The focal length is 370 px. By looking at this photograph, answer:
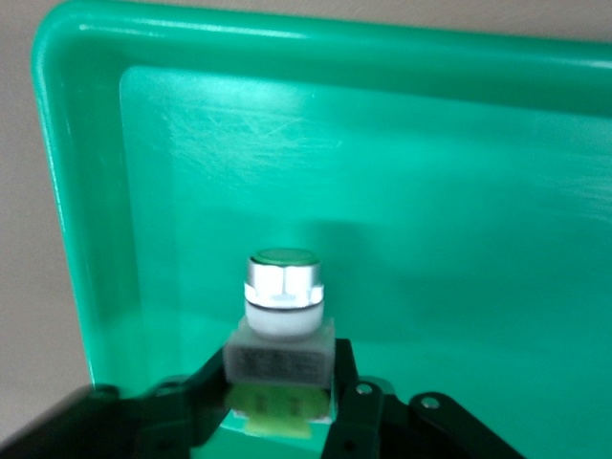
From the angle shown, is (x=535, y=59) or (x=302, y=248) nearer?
(x=535, y=59)

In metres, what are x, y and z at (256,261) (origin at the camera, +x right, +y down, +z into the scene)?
(-0.018, 0.010, 0.131)

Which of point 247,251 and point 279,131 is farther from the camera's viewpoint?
point 247,251

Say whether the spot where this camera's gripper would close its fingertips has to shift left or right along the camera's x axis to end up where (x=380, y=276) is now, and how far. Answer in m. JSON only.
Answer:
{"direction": "right", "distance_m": 0.044}

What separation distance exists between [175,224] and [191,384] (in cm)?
9.2

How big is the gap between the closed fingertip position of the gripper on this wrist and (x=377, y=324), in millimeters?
53

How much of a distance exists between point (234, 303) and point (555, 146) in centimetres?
16.2

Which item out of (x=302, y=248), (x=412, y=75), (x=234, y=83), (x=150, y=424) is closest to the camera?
(x=150, y=424)

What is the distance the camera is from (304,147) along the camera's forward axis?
0.521ft

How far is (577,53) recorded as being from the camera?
110mm

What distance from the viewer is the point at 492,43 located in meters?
0.112

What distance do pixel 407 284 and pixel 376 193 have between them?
0.047m

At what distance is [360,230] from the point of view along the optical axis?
169 mm

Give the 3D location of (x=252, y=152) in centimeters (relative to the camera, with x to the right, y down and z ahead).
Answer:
(-2.5, -3.6, 16.4)

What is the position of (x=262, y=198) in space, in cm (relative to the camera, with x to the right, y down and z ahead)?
(-2.2, -1.6, 17.2)

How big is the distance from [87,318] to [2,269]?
0.081 meters

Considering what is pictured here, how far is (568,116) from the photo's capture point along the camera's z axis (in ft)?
0.447

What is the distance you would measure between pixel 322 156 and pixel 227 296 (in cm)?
9.2

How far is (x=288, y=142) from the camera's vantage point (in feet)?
0.523

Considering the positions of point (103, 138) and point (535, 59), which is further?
point (103, 138)

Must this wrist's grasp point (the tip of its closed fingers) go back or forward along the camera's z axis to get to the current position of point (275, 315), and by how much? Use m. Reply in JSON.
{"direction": "back", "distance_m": 0.038}

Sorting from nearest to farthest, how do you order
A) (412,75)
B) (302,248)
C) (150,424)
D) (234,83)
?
(150,424) → (412,75) → (234,83) → (302,248)

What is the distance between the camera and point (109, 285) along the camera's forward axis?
0.195m

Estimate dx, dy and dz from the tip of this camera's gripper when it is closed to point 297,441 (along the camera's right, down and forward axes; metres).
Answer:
(0.003, 0.066, 0.063)

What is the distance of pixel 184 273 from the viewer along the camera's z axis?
0.197 m

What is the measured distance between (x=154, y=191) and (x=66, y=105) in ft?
0.165

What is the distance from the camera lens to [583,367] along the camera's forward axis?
0.175 meters
